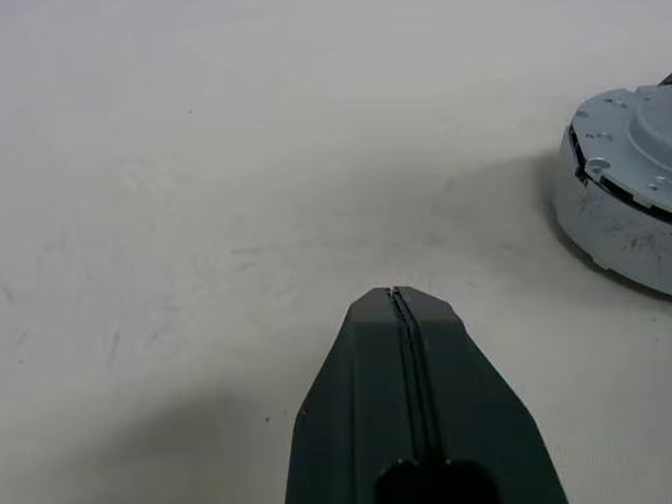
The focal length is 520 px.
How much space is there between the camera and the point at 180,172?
0.218 m

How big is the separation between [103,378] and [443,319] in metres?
0.110

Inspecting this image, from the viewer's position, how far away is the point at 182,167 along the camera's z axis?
221mm

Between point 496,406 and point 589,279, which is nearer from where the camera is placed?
point 496,406

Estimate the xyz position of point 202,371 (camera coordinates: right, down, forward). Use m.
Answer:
(-0.038, 0.034, 0.145)

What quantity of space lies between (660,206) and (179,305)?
148 mm

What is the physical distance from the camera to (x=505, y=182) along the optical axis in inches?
8.12

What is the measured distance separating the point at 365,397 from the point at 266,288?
110 millimetres

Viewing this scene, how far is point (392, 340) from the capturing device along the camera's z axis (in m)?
0.072

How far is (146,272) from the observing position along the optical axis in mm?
176

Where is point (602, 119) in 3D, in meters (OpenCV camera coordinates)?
(0.094, -0.047, 0.178)

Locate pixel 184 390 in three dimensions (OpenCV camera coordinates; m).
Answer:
(-0.041, 0.038, 0.140)

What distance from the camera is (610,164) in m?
0.159

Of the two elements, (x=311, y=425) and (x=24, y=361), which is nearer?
(x=311, y=425)

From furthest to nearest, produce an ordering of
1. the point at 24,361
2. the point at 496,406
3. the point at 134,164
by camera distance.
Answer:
the point at 134,164
the point at 24,361
the point at 496,406

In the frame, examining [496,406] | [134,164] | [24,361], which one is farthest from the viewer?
[134,164]

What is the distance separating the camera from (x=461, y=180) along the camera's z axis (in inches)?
8.20

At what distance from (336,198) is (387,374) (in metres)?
0.141

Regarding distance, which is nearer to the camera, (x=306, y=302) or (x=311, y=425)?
(x=311, y=425)

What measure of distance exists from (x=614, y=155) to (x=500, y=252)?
47 mm

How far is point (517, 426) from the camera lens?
6.1 cm

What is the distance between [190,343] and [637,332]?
0.136 m

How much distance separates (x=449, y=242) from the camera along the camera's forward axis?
0.183m
